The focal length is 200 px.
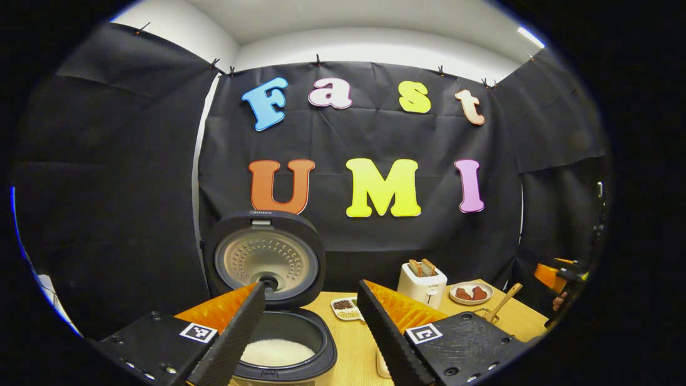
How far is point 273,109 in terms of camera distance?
0.860 metres

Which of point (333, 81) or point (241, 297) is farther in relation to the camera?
point (333, 81)

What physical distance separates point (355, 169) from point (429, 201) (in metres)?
0.366

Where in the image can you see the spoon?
[508, 296]

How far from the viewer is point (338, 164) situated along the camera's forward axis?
84.5 centimetres

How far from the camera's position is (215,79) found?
32.11 inches

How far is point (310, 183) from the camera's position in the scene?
83.0 cm

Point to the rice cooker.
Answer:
[286,362]

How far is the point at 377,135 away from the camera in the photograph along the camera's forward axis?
856 millimetres

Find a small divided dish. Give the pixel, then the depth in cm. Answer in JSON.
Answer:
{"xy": [347, 306], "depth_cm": 57.7}

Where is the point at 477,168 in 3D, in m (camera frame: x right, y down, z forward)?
(0.671, -0.139, 0.818)

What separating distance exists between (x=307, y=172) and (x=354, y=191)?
221mm

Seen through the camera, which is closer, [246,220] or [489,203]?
[246,220]

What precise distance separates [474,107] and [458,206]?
2.161 ft

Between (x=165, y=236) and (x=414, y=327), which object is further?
(x=165, y=236)

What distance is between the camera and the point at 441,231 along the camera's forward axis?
810 millimetres

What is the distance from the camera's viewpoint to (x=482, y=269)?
2.451 feet

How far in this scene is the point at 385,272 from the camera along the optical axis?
2.626ft

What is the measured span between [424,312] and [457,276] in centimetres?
93.0

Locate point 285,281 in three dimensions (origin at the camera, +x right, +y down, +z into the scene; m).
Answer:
(-0.107, 0.193, 0.339)
